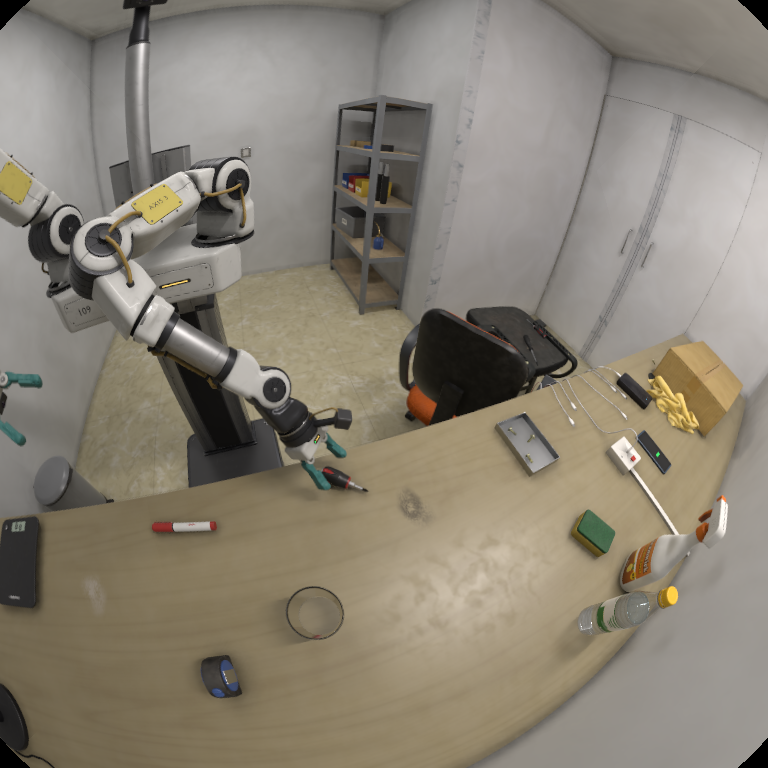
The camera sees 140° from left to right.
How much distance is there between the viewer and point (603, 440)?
723 mm

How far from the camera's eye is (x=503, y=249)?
2058mm

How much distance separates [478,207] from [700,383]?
1603 mm

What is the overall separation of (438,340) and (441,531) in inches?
22.41

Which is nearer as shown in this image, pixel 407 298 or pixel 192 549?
pixel 192 549

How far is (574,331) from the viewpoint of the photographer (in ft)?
7.80

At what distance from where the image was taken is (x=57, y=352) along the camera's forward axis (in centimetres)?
112.8

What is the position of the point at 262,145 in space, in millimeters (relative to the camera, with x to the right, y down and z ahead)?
(-1008, -1979, 1950)

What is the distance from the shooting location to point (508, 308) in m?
1.71

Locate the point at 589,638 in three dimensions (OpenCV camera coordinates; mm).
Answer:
(390, 483, 365)

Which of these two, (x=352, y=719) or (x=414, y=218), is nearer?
(x=352, y=719)

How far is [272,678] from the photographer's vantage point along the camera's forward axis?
311 millimetres

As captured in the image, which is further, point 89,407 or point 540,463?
point 89,407

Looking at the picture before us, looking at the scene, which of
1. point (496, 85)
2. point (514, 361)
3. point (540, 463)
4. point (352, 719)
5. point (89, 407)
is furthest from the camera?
point (89, 407)

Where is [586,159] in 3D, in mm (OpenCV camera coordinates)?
(1589, -1761, 1659)

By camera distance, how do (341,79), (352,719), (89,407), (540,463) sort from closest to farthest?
(352,719) → (540,463) → (89,407) → (341,79)

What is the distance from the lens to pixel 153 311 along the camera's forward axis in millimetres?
301

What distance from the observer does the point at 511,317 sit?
64.56 inches

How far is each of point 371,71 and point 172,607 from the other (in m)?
3.37

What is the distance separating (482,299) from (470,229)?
2.128 feet

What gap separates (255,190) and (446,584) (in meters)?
2.94

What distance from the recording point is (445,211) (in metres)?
1.68

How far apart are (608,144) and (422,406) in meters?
2.47
